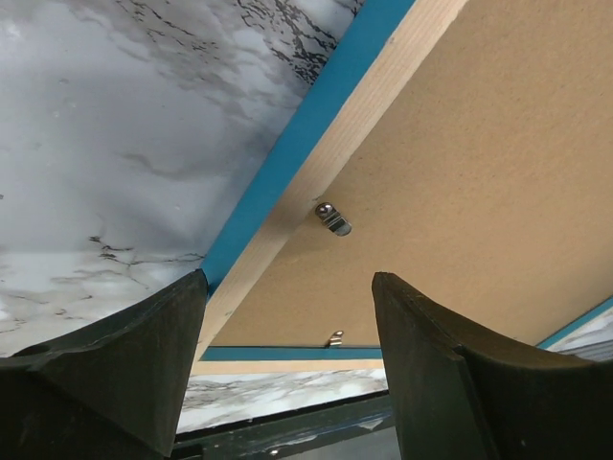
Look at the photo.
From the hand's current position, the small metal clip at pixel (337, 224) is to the right.
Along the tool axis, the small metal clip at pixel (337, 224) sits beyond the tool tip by 2.3cm.
